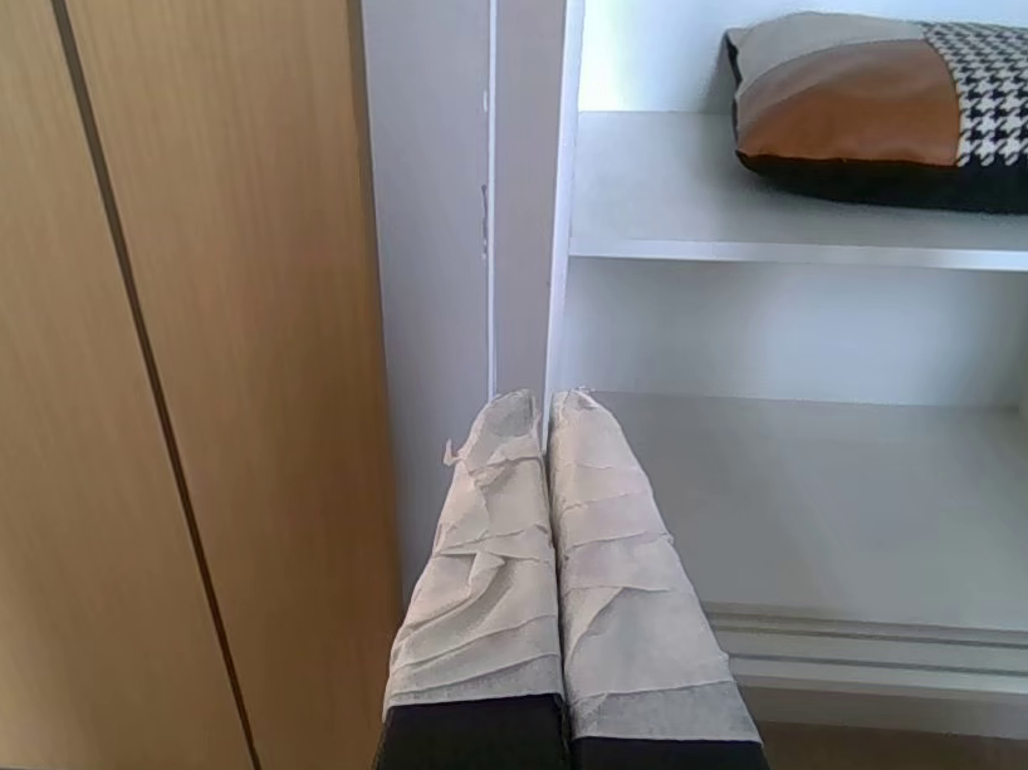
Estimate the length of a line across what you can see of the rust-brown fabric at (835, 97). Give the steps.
Physical size ≈ 20.1 cm
Endpoints: (742, 93), (957, 104)
Apparent size = sqrt((957 - 742)^2 + (104 - 93)^2) = 215 px
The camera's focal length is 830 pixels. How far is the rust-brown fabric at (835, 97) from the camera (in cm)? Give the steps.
Distance from the camera = focal length * physical size / apparent size = 830 * 20.1 / 215 = 77.6 cm
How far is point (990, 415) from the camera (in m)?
1.314
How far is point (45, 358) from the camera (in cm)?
59.7
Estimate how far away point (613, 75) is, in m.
1.110
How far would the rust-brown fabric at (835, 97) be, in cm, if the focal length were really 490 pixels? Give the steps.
Distance from the camera = focal length * physical size / apparent size = 490 * 20.1 / 215 = 45.8 cm
